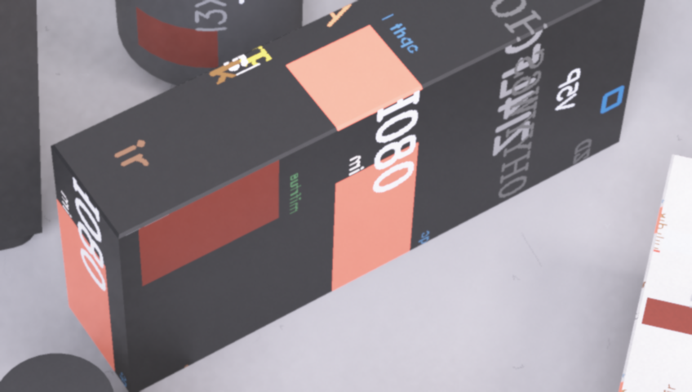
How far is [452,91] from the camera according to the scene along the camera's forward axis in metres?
0.72

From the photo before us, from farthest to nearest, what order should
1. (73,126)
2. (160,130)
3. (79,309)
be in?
(73,126), (79,309), (160,130)

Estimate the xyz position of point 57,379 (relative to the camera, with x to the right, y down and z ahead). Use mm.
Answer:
(-71, 45, 602)

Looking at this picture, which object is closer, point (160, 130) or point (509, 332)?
point (160, 130)

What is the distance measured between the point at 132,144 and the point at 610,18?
154 millimetres

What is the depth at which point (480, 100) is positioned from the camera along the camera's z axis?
2.407 ft

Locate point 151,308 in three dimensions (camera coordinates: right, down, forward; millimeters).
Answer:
(-56, 32, 711)

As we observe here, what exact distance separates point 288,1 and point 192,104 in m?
0.10

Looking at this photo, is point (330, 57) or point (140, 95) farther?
point (140, 95)

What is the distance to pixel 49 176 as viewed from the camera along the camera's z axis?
78.9 centimetres

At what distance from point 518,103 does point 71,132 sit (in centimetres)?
15.2

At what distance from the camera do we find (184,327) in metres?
0.73

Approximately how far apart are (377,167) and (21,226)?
11.4 cm

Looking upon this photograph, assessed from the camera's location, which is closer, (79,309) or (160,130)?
(160,130)

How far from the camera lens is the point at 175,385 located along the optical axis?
74.3cm

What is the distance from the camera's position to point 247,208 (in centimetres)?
70.2

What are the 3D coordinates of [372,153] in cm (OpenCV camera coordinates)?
(0.8, -1.3, 72.0)

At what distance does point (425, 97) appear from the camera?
28.13 inches

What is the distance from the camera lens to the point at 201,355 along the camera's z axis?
0.75 m

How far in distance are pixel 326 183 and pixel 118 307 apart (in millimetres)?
70

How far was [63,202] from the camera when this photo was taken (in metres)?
0.71

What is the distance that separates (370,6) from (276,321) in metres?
0.10

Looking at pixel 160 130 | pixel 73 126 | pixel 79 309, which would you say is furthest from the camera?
pixel 73 126
